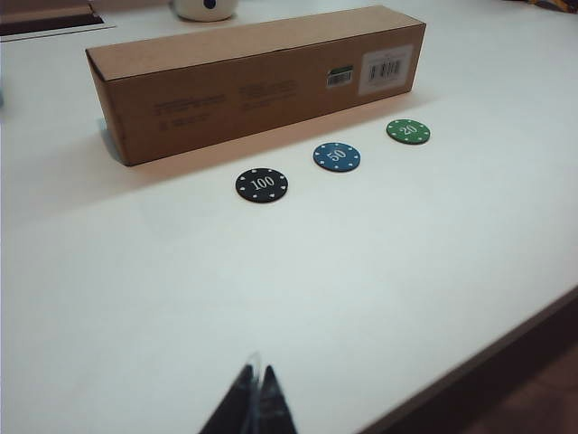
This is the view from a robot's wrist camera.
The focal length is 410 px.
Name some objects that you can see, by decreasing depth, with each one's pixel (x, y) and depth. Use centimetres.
green poker chip: [406, 131]; 36.5 cm
blue poker chip: [336, 156]; 33.3 cm
black poker chip: [255, 184]; 30.1 cm
brown cardboard box: [181, 93]; 30.0 cm

